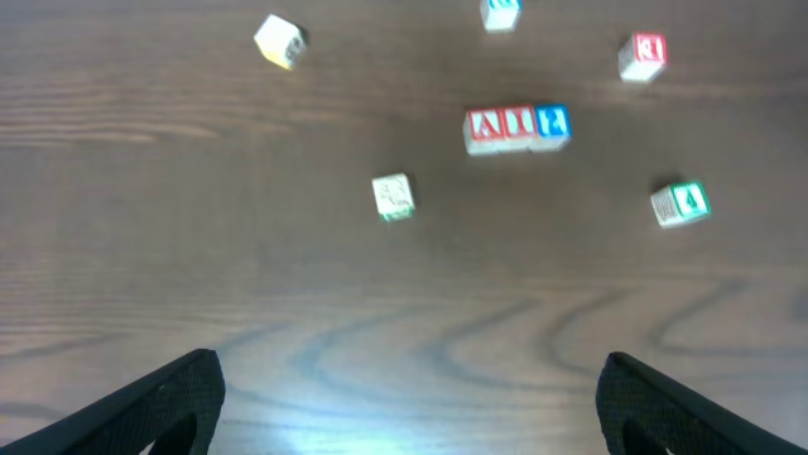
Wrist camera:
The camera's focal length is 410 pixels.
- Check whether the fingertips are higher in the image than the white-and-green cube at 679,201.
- No.
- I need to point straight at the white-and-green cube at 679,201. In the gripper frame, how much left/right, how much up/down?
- Go 23.7 centimeters right and 6.3 centimeters down.
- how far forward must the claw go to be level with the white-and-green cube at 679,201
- Something like 25.8 centimeters.
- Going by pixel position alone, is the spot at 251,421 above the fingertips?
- No.
